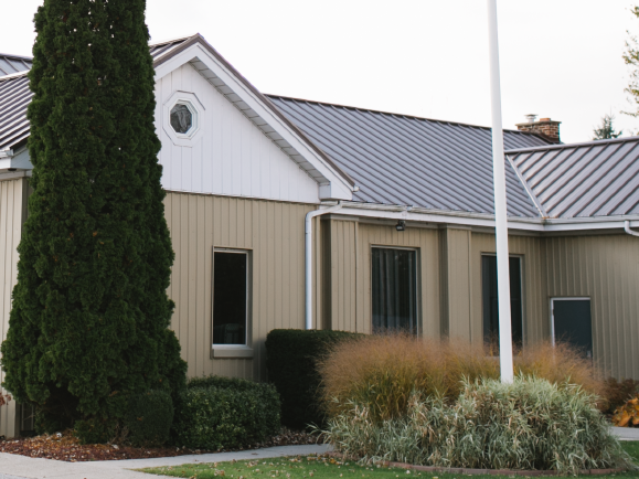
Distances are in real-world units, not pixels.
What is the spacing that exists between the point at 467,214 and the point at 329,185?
316 cm

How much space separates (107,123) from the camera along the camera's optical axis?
433 inches

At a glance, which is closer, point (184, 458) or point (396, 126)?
point (184, 458)

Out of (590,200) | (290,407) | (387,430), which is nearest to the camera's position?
(387,430)

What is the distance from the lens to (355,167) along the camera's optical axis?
57.5 ft

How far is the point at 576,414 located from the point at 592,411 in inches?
9.2

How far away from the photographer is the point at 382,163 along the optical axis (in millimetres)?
18341

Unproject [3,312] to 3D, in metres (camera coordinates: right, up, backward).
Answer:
(-3.64, -0.85, -11.72)

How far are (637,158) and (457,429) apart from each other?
10.8 m

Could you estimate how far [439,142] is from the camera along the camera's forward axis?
69.9ft

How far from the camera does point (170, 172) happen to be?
12831mm

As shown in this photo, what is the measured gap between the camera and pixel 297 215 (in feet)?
47.5

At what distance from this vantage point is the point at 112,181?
1096 centimetres

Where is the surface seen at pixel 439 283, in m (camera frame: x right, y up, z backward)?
(1.89, -0.69, -16.66)

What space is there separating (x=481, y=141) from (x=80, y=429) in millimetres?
13916

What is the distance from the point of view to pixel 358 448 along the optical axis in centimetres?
1060

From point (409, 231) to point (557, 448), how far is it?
6.78m

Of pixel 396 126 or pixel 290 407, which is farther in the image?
pixel 396 126

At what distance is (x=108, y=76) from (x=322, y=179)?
4.34m

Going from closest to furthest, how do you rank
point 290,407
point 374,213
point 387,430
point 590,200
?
point 387,430, point 290,407, point 374,213, point 590,200

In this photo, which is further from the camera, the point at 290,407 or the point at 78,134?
the point at 290,407

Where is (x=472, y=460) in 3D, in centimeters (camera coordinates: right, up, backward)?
(144, -209, -998)

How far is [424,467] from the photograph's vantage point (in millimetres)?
9987
